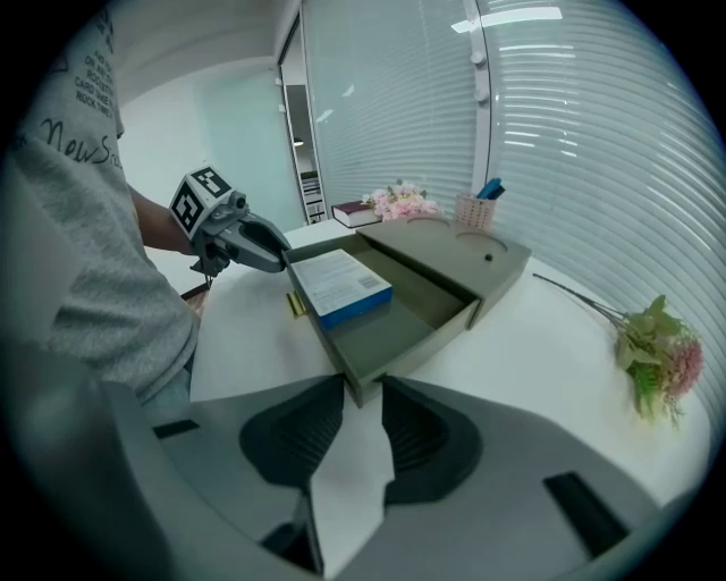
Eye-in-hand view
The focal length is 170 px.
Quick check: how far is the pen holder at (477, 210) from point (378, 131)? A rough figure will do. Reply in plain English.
Straight-line distance, the pen holder at (477, 210) to point (378, 131): 523 millimeters.
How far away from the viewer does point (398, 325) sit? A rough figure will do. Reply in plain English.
Point (398, 325) appears at a camera distance of 156 millimeters.
